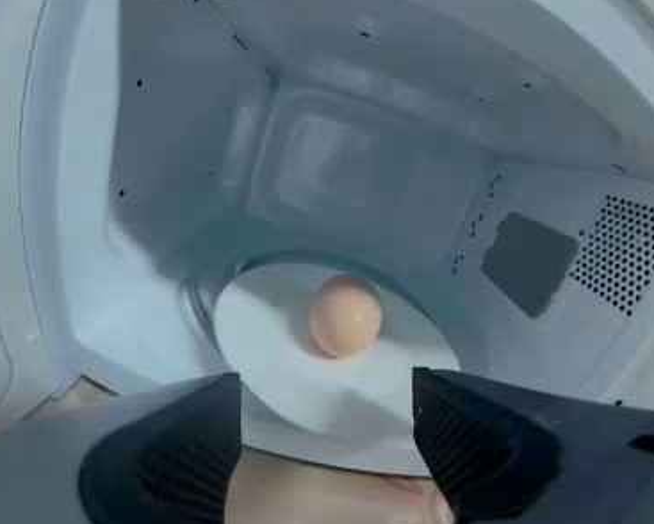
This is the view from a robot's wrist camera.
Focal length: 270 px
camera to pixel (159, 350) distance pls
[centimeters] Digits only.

13.6

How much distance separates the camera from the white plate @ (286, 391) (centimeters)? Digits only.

13.4

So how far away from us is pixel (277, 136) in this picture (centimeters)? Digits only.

30.9

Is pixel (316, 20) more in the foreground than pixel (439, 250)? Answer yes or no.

Yes.

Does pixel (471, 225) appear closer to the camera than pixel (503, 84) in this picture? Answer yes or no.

No.

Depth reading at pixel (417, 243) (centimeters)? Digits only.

34.2

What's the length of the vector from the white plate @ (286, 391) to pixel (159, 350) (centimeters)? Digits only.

7.6

